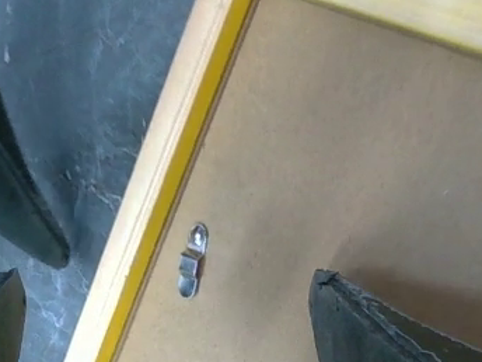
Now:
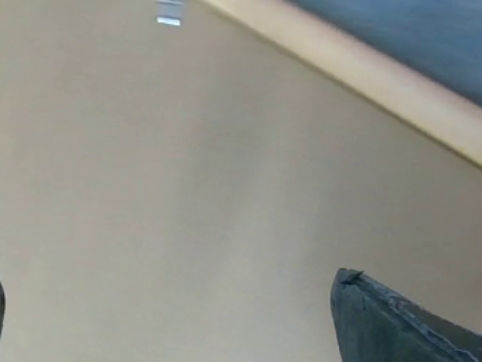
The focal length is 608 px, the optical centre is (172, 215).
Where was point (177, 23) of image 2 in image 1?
out of view
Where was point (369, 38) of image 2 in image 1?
out of view
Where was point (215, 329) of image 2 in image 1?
out of view
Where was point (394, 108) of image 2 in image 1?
out of view
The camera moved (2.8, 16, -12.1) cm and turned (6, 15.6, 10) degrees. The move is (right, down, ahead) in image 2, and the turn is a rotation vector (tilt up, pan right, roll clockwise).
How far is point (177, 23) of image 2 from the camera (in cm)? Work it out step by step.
In image 1: out of view, so can't triangulate
Estimated depth ≈ 26.8 cm
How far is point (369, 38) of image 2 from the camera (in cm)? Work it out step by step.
In image 1: out of view, so can't triangulate
Estimated depth ≈ 23.1 cm
